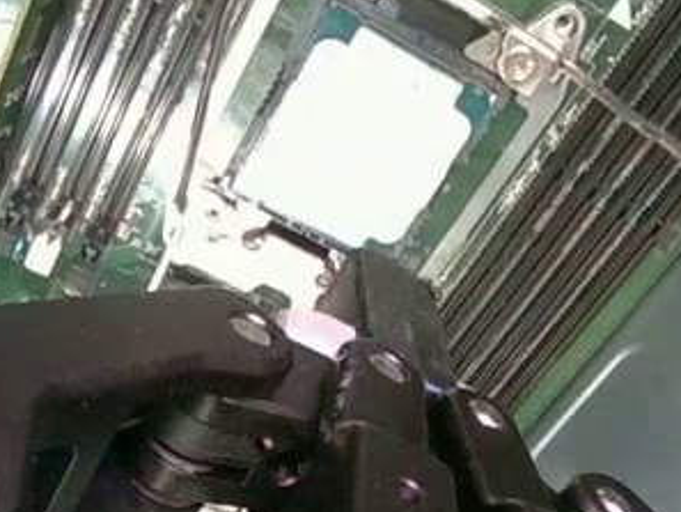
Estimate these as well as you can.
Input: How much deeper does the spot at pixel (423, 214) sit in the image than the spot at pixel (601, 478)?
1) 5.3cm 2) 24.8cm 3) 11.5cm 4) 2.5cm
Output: 3
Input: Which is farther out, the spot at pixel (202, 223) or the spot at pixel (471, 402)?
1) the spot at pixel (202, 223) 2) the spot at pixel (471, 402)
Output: 1
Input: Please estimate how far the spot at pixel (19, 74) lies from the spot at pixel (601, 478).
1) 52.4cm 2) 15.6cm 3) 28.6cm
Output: 2
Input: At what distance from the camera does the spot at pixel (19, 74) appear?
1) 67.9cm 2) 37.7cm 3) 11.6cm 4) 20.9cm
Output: 4
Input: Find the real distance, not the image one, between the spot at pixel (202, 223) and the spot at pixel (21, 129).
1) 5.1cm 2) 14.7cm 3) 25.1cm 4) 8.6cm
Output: 1
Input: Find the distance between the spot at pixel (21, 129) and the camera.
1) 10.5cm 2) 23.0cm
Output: 2
